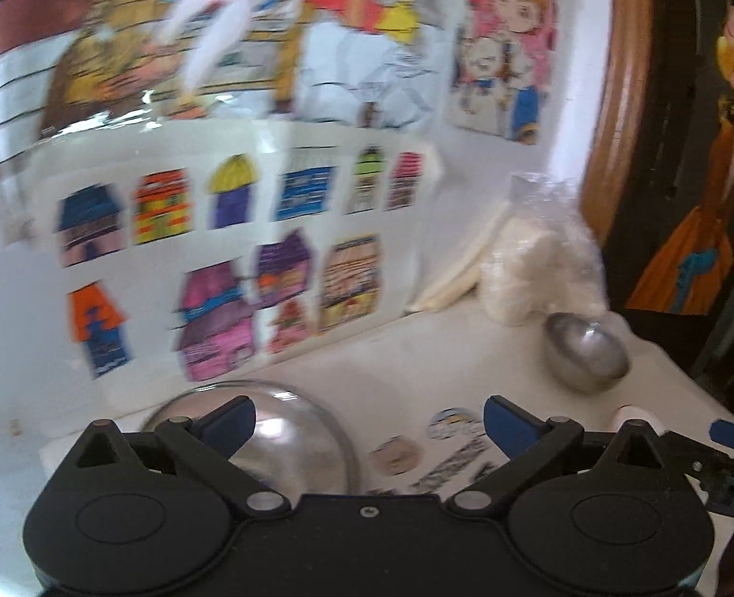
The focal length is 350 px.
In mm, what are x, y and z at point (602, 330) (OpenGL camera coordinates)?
(309, -38, -392)

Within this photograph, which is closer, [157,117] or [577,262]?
[157,117]

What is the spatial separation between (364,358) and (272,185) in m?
0.198

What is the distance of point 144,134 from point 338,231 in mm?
194

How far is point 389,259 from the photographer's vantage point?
39.1 cm

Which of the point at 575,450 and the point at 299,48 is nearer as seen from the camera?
the point at 575,450

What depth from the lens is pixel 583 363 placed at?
0.385 meters

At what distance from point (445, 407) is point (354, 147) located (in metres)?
0.255

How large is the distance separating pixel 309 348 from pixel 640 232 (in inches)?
31.15

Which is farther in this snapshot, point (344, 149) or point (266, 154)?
point (344, 149)

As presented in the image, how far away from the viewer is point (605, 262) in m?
0.607

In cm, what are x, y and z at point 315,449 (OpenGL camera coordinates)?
(-3.9, -11.2, -24.5)

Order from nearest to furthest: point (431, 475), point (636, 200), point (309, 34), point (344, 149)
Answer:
point (309, 34) → point (431, 475) → point (344, 149) → point (636, 200)

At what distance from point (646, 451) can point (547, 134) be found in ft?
1.931

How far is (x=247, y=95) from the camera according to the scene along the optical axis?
206 millimetres

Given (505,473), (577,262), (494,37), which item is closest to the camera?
(505,473)

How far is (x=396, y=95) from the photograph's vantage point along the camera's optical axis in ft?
0.938

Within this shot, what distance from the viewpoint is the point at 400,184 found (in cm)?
34.7

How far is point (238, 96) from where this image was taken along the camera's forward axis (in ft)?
0.667

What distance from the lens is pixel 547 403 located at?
34.4 centimetres

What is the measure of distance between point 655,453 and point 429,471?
0.226m

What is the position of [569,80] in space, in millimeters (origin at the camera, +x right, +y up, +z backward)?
(361, 395, -470)

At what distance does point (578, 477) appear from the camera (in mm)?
58
